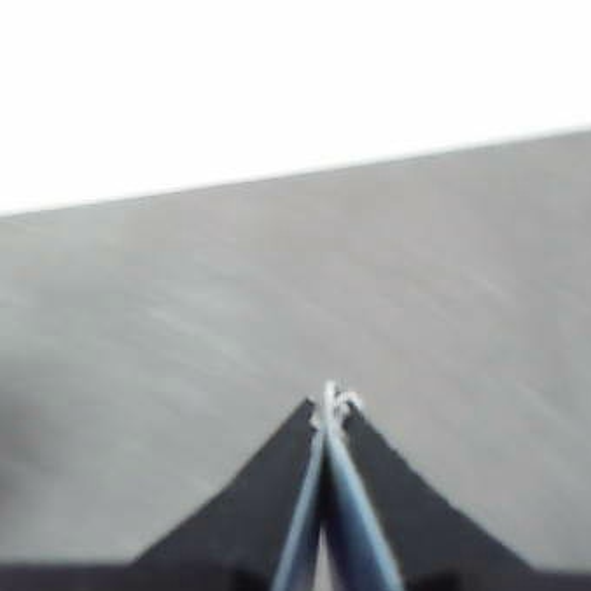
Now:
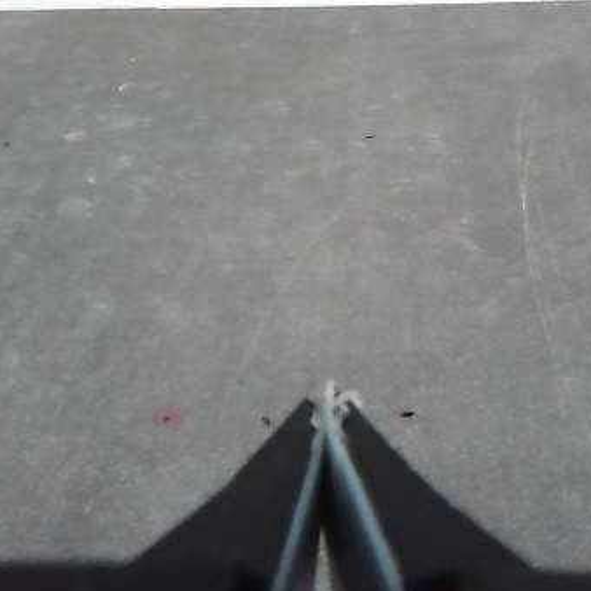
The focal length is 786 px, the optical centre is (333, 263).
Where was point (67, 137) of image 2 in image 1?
[188, 322]
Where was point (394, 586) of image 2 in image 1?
on the gripper
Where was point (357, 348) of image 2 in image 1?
hidden
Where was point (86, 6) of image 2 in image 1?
[186, 181]
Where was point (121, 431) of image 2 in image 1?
out of view
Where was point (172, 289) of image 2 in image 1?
hidden
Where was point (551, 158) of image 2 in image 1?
out of view
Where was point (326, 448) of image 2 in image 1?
on the gripper
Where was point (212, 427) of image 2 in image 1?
out of view
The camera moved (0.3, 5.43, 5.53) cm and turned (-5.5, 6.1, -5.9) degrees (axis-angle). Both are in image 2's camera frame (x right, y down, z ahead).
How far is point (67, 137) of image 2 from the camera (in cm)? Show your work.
In image 1: (188, 322)
Lens distortion: small
Without the rotation = (188, 322) rotated by (5.5, -6.1, 5.9) degrees = (98, 227)
Disparity in y = 227 - 137 = 90 px
Pixels from centre = 227 - 263 = -36 px
Depth = (focal length × move down - pixels from centre × move ahead) / disparity = (786 × 5.43 - (-36) × 5.53) / 90 = (4267.98 - (-199.08)) / 90 = 4467.06 / 90 = 49.6 cm
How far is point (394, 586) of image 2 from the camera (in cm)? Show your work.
In image 1: it moves with the camera, so can't triangulate
Estimated depth ≈ 7.8 cm
